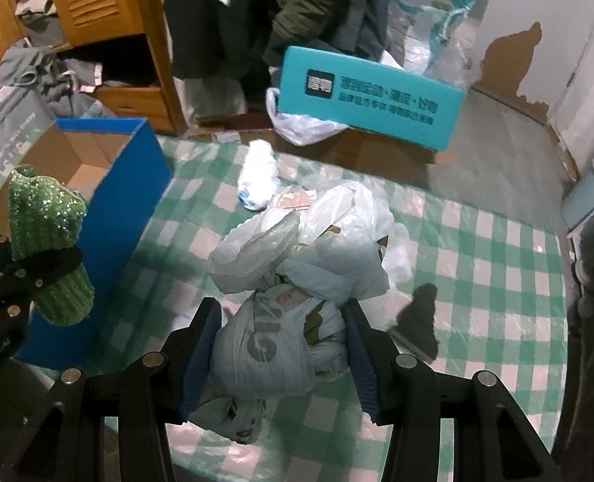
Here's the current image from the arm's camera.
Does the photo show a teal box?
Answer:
yes
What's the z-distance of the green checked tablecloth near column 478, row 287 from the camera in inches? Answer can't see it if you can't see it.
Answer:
12.8 in
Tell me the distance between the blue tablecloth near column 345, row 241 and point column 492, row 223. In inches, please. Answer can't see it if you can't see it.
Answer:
can't see it
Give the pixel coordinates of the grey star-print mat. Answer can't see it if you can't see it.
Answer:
can't see it
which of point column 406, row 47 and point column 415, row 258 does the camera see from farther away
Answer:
point column 406, row 47
